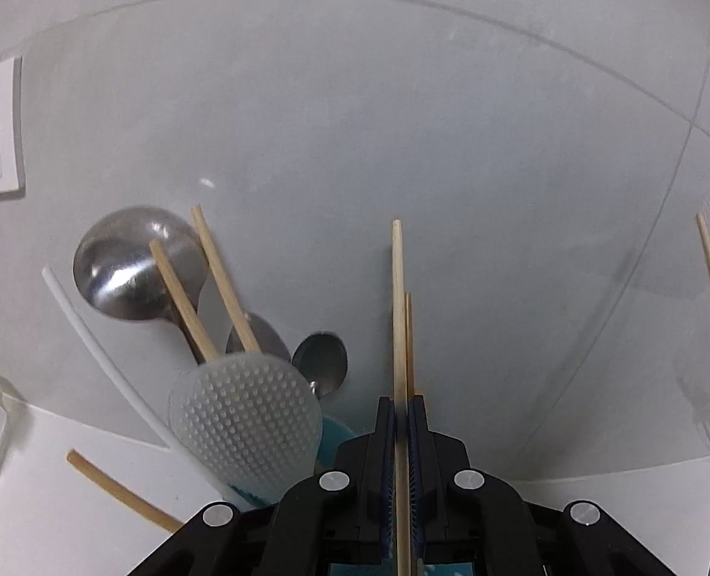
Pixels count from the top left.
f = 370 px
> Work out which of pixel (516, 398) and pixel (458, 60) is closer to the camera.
pixel (458, 60)
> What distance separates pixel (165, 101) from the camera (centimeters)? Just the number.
14.3
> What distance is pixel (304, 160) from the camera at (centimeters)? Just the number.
16.0
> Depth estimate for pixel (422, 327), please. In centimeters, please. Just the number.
20.5
